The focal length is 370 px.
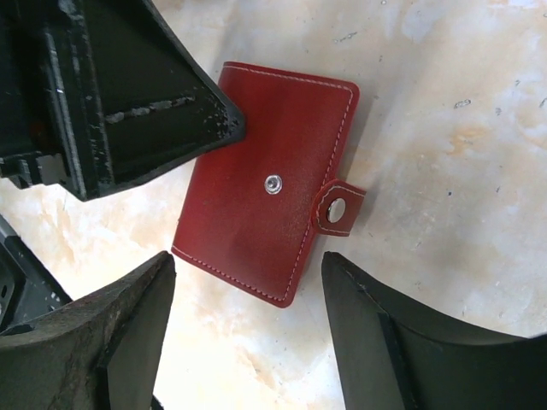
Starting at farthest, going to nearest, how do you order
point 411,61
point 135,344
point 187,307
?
point 187,307 → point 411,61 → point 135,344

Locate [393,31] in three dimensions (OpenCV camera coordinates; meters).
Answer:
(0.053, -0.077, 0.166)

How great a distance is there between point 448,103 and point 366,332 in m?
0.107

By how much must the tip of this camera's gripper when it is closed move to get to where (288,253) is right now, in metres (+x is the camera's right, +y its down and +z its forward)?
(0.016, 0.000, 0.018)

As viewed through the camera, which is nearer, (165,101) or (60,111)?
(60,111)

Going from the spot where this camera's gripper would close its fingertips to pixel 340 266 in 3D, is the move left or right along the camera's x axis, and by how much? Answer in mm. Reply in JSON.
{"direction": "right", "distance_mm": 32}

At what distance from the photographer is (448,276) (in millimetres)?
151

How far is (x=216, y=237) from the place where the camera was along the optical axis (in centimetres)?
18.4

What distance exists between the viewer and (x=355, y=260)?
0.169m

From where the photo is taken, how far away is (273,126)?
0.561 feet

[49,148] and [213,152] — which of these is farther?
[213,152]

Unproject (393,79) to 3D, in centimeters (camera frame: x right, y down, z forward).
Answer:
(5.3, -5.5, 16.5)

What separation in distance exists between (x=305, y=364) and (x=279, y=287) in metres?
0.043

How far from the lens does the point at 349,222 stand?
0.160 metres

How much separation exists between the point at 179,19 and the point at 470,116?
0.579 ft

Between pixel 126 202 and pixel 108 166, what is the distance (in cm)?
13.1

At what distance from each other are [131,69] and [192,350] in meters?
0.156

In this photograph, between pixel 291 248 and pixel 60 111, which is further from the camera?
pixel 291 248

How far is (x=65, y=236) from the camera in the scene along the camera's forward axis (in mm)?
272

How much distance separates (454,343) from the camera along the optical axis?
0.182ft

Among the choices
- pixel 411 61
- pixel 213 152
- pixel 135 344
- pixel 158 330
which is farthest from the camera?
pixel 213 152

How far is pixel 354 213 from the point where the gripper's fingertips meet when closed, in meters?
0.049

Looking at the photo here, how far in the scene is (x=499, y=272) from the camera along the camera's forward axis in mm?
143

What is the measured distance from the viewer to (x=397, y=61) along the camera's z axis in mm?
164

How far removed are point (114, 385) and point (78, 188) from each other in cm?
6.3

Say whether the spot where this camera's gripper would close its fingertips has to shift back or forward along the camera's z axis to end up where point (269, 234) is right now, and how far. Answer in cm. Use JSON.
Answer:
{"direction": "forward", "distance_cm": 2.2}

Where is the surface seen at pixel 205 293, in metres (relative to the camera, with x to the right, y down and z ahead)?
(-0.039, 0.050, 0.208)
